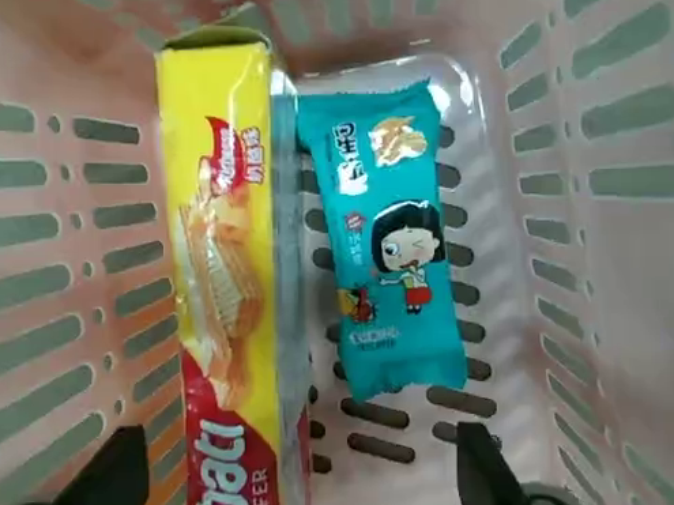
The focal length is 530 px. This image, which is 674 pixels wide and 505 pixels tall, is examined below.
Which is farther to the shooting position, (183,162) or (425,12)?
(425,12)

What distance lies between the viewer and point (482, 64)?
22.0 centimetres

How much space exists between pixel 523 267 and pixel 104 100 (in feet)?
0.61

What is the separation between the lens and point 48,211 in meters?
0.17

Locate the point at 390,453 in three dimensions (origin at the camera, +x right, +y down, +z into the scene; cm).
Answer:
(2.6, 9.8, 25.7)

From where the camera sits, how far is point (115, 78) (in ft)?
0.66

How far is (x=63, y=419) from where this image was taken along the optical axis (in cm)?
16.0

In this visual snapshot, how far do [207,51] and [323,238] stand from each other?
0.12 m

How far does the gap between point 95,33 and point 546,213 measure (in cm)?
16.6

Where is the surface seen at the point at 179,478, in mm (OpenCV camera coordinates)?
(-66, 94, 219)

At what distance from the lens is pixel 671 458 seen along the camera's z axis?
0.14 meters

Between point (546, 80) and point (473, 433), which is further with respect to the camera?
point (546, 80)

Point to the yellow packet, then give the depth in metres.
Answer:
(226, 324), 0.155 metres

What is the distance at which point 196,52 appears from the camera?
0.483 ft

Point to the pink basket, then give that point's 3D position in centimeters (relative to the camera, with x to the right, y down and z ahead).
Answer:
(22,93), at (-9.7, -4.9, 16.0)

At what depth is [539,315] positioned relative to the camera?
22.1 cm

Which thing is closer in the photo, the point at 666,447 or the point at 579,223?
the point at 666,447

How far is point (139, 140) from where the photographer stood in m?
0.23

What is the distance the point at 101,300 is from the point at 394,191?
0.376ft
